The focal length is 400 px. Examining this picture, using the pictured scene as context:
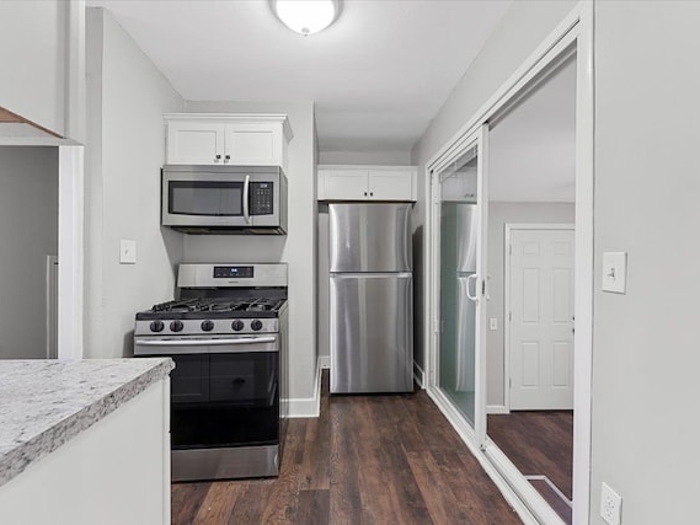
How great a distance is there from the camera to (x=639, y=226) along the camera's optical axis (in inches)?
44.9

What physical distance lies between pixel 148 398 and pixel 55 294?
1817 mm

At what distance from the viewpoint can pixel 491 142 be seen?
3334 mm

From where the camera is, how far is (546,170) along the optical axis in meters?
3.78

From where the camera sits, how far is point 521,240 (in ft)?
14.6

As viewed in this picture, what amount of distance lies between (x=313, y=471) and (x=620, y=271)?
1.91 metres

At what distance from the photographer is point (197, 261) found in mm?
3195

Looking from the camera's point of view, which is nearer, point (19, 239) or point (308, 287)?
point (19, 239)

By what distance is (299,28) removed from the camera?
82.2 inches

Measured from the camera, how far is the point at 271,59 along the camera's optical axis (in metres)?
2.52

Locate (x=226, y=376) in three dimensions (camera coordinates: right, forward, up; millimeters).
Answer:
(-694, 2241, -645)

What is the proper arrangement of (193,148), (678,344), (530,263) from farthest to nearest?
(530,263) → (193,148) → (678,344)

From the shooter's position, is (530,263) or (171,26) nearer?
(171,26)

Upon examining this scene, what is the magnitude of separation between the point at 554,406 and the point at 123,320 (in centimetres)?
428

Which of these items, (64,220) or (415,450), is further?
(415,450)

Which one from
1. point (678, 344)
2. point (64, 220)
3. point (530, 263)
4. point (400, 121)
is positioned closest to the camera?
point (678, 344)

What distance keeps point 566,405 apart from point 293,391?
310cm

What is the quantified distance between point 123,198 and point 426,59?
2003mm

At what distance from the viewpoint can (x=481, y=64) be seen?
240 centimetres

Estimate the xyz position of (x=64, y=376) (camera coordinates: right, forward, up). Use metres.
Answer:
(-0.65, 0.91, -0.26)

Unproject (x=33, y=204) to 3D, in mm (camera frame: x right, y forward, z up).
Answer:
(-1827, 2292, 334)

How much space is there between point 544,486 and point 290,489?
1495 millimetres

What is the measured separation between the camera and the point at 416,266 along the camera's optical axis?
13.9ft
